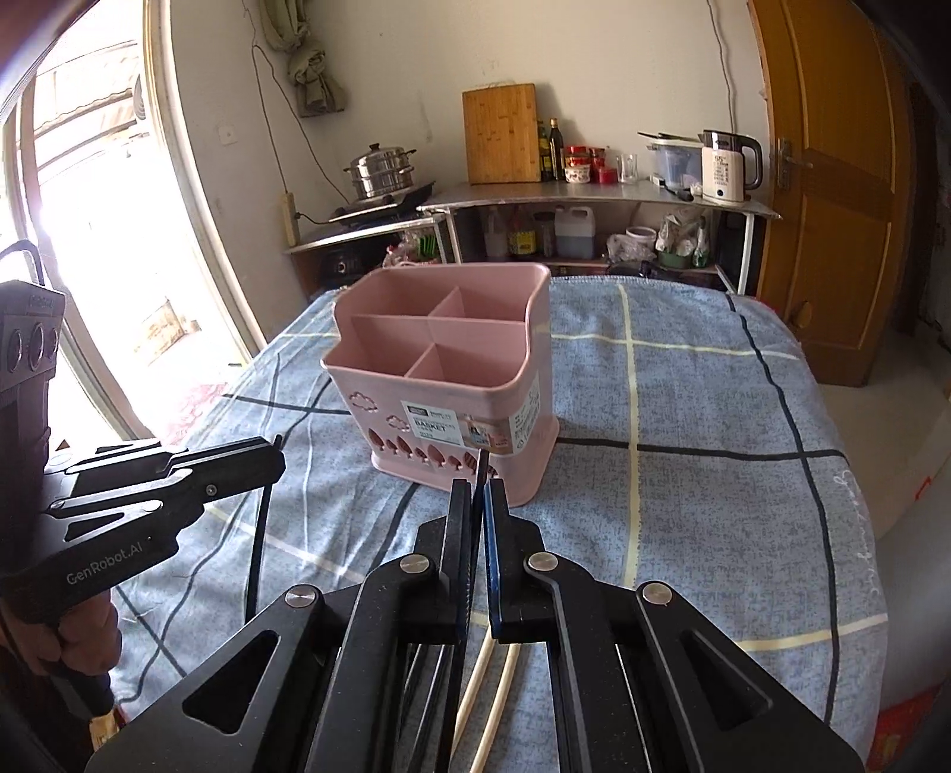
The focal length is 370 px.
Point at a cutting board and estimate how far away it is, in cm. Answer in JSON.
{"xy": [500, 116], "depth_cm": 113.8}
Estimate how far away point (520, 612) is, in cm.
6.7
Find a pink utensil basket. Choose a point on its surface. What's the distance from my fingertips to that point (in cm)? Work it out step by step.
Where the fingertips would meet: pixel (475, 500), depth ≈ 12.9 cm
Pink utensil basket: pixel (440, 361), depth ≈ 25.4 cm
Forward = object depth - fingertip depth = 25.4 - 12.9 = 12.5 cm
Right of the fingertips ≈ -2.3 cm
Down from the fingertips ≈ -6.3 cm
Straight-line distance = √(forward² + right² + down²) = √(12.5² + (-2.3)² + (-6.3)²) = 14.2 cm
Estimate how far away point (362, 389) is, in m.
0.239
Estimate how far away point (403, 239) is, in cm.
129.0
